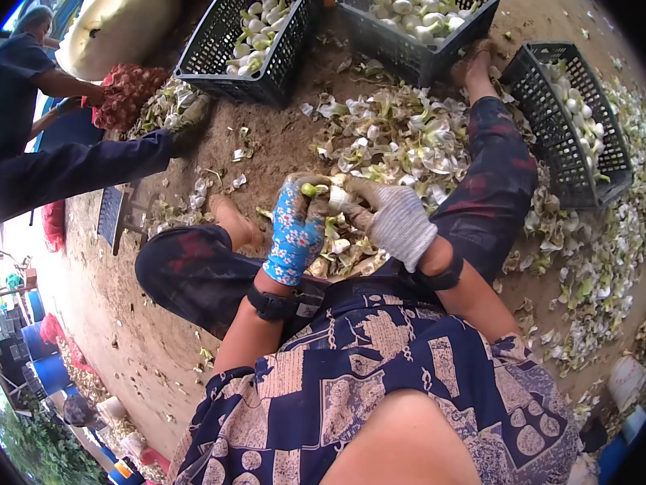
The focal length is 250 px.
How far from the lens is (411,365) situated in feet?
0.686

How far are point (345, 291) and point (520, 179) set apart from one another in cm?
35.2

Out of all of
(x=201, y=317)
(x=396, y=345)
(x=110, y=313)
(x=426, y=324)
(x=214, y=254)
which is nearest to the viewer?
(x=396, y=345)

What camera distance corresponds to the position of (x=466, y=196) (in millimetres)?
393

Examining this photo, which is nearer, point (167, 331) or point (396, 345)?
point (396, 345)

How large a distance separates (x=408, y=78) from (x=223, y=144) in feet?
2.007

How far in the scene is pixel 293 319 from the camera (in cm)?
33.4

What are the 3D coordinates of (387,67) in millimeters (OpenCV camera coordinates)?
(196, -515, 581)

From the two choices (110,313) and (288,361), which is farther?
(110,313)

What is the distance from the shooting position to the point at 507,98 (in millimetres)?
450

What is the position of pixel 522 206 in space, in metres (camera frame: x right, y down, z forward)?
(0.347, -0.063, 0.323)

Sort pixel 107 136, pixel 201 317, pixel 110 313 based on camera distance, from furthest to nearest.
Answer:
pixel 110 313
pixel 107 136
pixel 201 317

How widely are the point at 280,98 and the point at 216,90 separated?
0.675 ft

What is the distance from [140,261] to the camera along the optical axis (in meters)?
0.307

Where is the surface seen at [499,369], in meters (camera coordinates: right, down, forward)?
(0.185, 0.130, 0.183)

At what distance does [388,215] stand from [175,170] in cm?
85.1

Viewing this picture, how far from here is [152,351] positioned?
0.985 m

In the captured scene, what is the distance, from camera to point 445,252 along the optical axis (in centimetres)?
27.1

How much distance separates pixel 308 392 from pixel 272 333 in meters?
0.136

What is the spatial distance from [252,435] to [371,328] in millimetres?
175

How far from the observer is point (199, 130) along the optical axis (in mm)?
721

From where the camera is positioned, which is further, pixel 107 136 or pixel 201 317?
pixel 107 136

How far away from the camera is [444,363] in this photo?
200 mm
